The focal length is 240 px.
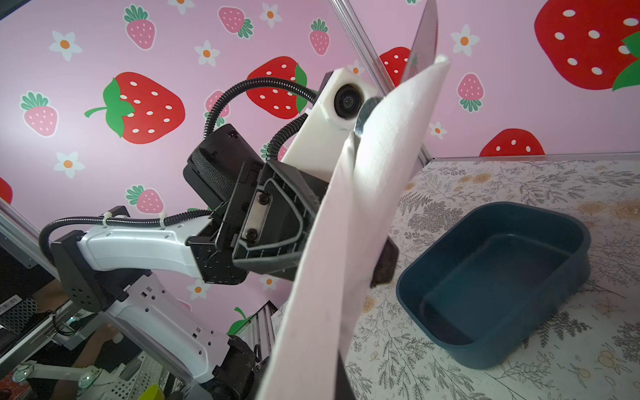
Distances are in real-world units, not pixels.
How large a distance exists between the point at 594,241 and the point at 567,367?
0.602 ft

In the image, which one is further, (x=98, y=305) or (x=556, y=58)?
(x=556, y=58)

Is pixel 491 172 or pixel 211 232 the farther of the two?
pixel 491 172

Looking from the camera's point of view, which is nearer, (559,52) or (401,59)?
(559,52)

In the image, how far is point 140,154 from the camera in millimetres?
616

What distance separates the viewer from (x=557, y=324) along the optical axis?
0.307m

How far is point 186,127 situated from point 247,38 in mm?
295

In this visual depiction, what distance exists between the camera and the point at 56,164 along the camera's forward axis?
56.4 centimetres

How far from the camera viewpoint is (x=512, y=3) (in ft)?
1.418

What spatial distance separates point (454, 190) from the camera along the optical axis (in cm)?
63.2

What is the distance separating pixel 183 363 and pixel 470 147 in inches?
32.72

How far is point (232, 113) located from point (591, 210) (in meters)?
0.783

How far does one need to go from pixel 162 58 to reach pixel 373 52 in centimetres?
61.6

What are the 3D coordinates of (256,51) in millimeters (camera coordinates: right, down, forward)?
(-185, -404, 672)

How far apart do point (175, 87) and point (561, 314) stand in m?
0.872

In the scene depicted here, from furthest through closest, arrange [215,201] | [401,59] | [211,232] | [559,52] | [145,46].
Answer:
[401,59]
[145,46]
[559,52]
[211,232]
[215,201]

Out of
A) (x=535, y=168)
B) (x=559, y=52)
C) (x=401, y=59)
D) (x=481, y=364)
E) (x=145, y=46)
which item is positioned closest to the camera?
(x=481, y=364)

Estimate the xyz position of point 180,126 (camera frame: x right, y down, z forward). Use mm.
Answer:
(-385, -190, 637)

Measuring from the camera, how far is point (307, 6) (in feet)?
2.294

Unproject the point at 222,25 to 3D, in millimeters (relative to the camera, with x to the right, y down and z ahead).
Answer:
(-271, -452, 636)

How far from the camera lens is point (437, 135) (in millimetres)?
778

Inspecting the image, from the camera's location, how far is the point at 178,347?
0.357 metres

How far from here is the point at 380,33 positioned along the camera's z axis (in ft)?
2.291
